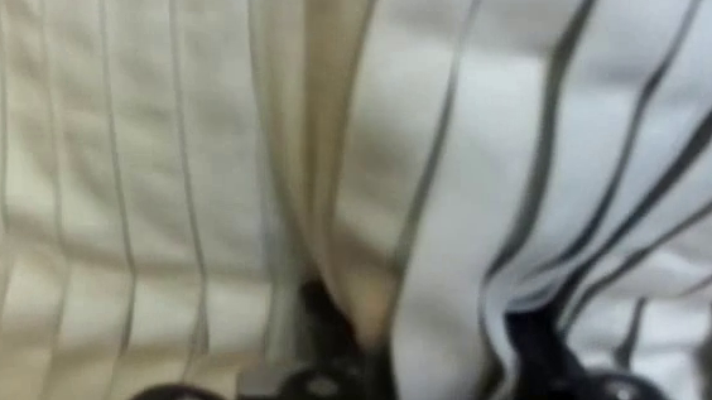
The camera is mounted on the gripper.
Query: What distance is the spot at pixel (80, 63) from the camera at? Use cm. Return JSON.
Result: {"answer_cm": 17.5}
Query: What distance is the spot at pixel (332, 381) from the camera at? Use cm. Return JSON.
Result: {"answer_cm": 12.9}
Query: What distance is the spot at pixel (475, 322) from the camera at? Use cm. Return JSON.
Result: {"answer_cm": 14.4}
Query: What distance is the spot at pixel (332, 326) from the camera at? Use cm. Return JSON.
Result: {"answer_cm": 15.2}
Query: What distance is the spot at pixel (556, 309) from the camera at? Use cm. Return JSON.
Result: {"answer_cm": 15.2}
Query: What distance is the spot at pixel (39, 200) from the camera at? Use cm. Return JSON.
Result: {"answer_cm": 18.9}
Query: The spot at pixel (80, 63) is how far from the spot at pixel (556, 309)? Use cm. Return JSON.
Result: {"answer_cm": 9.8}
